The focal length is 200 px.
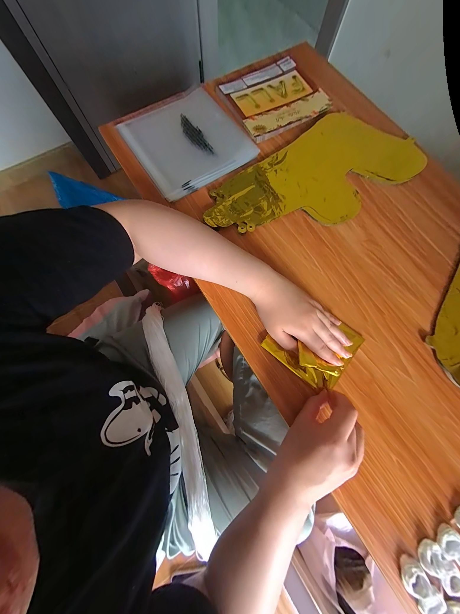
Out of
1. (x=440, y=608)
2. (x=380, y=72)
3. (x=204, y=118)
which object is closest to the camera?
(x=440, y=608)

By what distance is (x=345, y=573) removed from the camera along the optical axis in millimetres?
731

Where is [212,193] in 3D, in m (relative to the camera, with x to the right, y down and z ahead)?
(-0.032, -0.210, 0.361)

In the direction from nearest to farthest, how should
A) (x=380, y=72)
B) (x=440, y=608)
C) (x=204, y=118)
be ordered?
(x=440, y=608)
(x=204, y=118)
(x=380, y=72)

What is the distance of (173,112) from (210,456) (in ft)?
2.497

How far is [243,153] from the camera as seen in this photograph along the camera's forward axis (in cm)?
36.8

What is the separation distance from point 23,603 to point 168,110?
60.9cm

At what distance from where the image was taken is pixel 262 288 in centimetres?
27.7

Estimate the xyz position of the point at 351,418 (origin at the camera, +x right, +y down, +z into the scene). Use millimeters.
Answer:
(138, 126, 222)

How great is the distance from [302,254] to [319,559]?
40.26 inches

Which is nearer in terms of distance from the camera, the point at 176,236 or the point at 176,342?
the point at 176,236

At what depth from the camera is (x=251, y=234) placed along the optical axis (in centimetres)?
35.1

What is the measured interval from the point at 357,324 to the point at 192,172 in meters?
0.402

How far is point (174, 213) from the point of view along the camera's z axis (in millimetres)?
291

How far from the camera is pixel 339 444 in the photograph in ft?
0.682

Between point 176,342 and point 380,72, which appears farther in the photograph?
point 380,72

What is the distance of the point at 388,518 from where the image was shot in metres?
0.255

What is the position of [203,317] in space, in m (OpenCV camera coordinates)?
(-0.072, 0.029, 0.521)

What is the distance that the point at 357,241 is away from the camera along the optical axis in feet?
1.163

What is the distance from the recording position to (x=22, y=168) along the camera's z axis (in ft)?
3.921

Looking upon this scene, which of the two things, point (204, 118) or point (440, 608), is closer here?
point (440, 608)

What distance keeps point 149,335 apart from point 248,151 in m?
0.447

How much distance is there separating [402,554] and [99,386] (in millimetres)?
446
